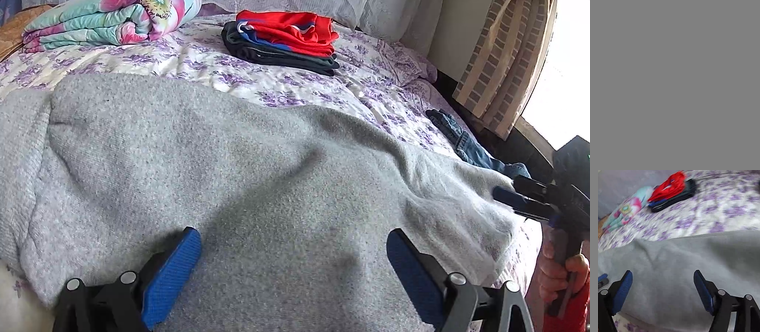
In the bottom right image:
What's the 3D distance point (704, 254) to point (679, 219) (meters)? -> 0.207 meters.
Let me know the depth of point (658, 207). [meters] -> 0.502 meters.
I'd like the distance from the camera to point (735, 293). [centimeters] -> 12.5 centimeters.
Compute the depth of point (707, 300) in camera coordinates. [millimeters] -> 76 millimeters.
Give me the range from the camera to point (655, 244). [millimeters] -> 239 millimeters.
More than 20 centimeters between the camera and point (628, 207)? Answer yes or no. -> Yes.
